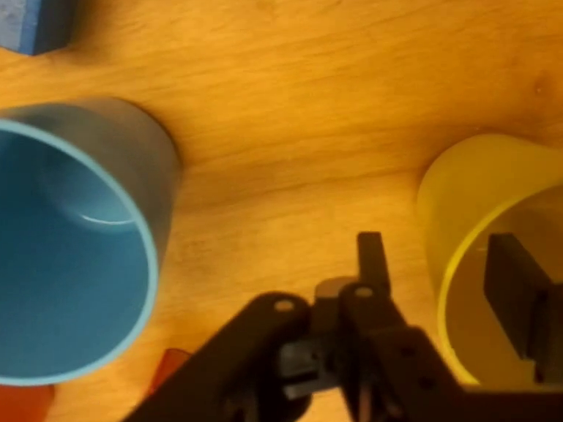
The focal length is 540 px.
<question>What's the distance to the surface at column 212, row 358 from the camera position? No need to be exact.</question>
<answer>roughly 0.10m</answer>
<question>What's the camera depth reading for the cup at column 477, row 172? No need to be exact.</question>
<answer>roughly 0.17m</answer>
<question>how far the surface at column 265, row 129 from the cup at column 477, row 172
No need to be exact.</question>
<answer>roughly 0.09m</answer>
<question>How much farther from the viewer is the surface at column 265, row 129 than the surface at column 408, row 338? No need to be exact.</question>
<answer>roughly 0.12m</answer>
